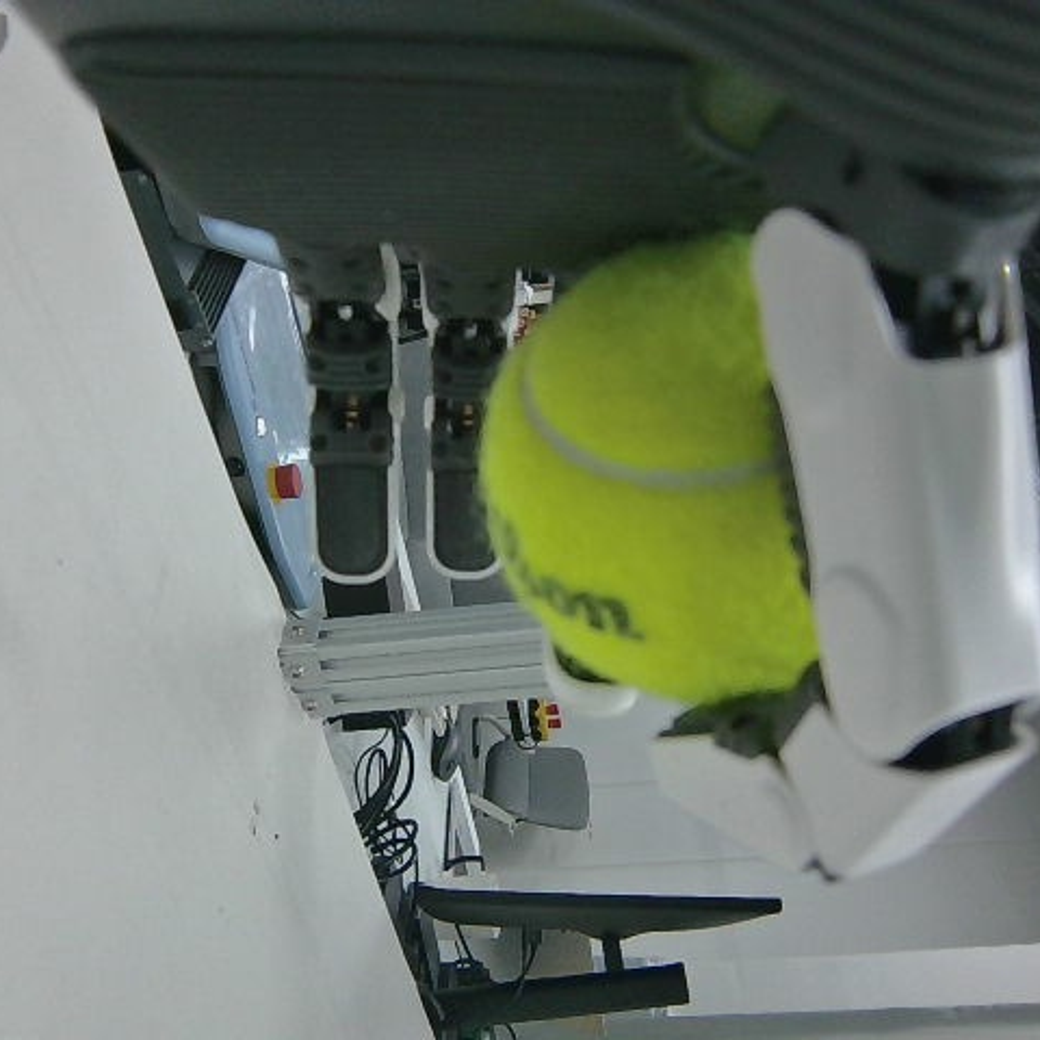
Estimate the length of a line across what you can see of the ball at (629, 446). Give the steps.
Physical size ~ 4.8 cm
Edge pixels: (598, 268), (674, 701)
Size in the image = sqrt((674 - 598)**2 + (701 - 268)**2) = 440 px
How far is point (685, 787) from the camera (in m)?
0.114
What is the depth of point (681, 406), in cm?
9.7
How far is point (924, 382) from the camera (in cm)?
7.2
